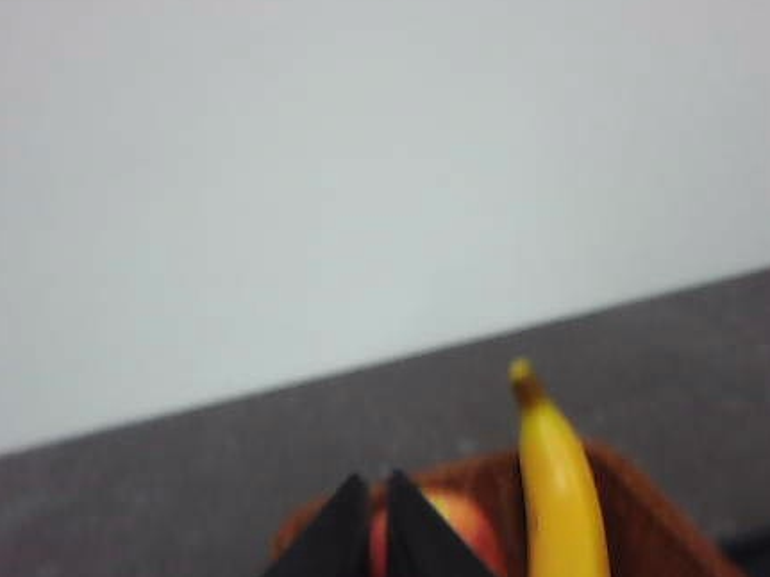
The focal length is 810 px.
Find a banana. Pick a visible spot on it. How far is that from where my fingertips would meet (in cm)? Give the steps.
Where the fingertips would meet: pixel (384, 497), depth ≈ 12.3 cm
Banana: pixel (569, 568), depth ≈ 37.2 cm
Forward = object depth - fingertip depth = 37.2 - 12.3 = 24.9 cm
Right of the fingertips ≈ 8.6 cm
Down from the fingertips ≈ 9.2 cm
Straight-line distance = √(forward² + right² + down²) = √(24.9² + 8.6² + 9.2²) = 27.9 cm
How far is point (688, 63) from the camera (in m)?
0.750
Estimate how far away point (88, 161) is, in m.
0.673
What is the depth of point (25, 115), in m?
0.656
